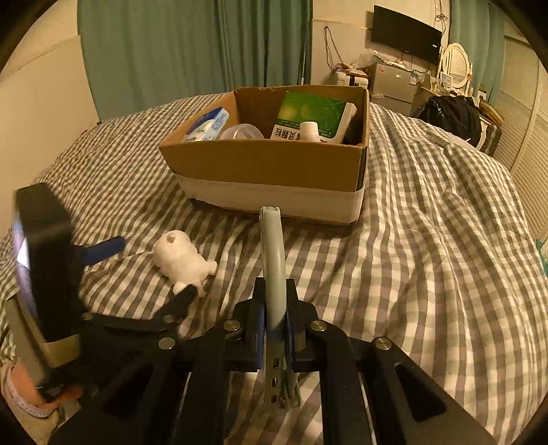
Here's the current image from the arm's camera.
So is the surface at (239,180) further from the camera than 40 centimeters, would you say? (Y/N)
N
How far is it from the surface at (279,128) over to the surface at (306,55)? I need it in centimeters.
207.8 centimeters
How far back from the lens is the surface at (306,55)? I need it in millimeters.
1540 millimeters
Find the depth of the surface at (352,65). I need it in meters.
1.382 meters
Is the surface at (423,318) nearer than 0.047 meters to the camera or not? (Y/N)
N
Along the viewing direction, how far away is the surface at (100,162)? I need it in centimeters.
38.5 centimeters
